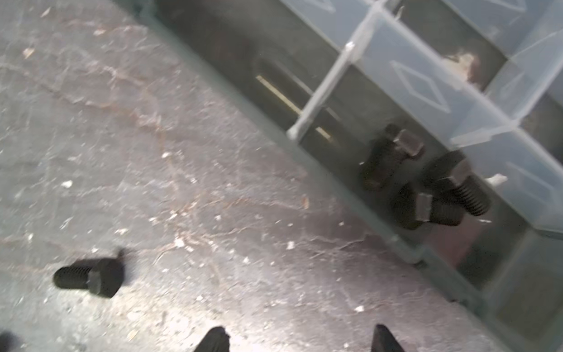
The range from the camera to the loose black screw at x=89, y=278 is 16.3 centimetres.
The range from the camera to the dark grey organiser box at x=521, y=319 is 14.4 centimetres.
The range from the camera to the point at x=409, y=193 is 15.8 centimetres.
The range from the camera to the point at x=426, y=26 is 17.7 centimetres.
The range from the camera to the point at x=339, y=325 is 17.5 centimetres.
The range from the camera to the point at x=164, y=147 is 18.2 centimetres.
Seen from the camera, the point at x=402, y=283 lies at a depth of 17.4 centimetres.
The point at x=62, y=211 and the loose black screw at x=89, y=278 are 4.5 centimetres apart.
